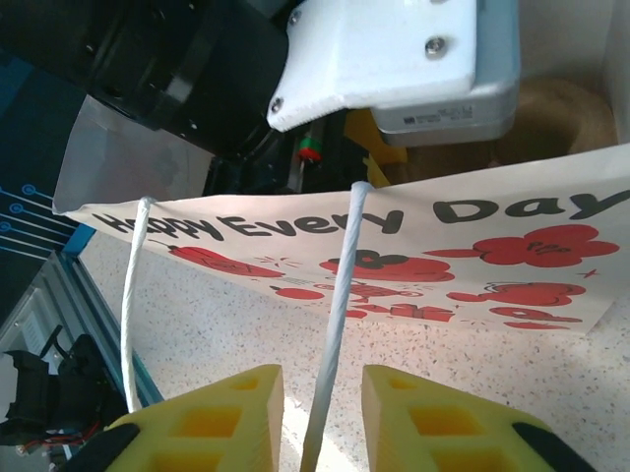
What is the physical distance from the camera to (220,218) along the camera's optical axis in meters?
0.14

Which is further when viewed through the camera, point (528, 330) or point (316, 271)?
point (528, 330)

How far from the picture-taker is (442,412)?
0.07 metres

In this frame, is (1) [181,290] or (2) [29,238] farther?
(2) [29,238]

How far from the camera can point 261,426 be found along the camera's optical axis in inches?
2.59

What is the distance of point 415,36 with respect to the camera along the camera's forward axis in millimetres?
102

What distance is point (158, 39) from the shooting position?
0.11 m

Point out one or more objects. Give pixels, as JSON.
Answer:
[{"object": "white twisted cord", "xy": [340, 296]}]

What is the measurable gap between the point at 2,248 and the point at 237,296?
467 millimetres

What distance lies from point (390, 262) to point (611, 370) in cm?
21.7

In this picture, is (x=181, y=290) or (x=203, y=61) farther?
(x=181, y=290)

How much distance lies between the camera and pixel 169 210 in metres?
0.13

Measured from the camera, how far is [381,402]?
71 mm

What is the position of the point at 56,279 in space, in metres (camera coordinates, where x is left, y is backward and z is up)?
(0.441, -0.648, -0.068)

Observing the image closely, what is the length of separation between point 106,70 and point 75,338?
583 mm

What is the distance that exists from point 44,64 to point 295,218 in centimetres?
8.8

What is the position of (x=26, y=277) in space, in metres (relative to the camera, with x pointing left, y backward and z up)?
(0.515, -0.677, -0.067)

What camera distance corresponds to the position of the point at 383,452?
0.07 meters
